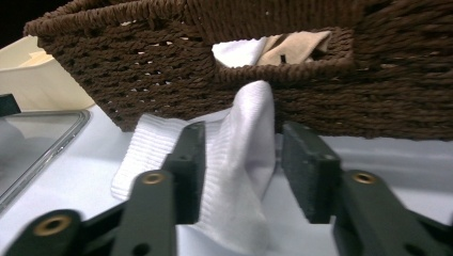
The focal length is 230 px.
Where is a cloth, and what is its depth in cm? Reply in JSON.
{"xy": [295, 45], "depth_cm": 21.3}
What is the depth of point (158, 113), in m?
0.213
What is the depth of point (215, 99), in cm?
18.5
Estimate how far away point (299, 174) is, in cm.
7.7
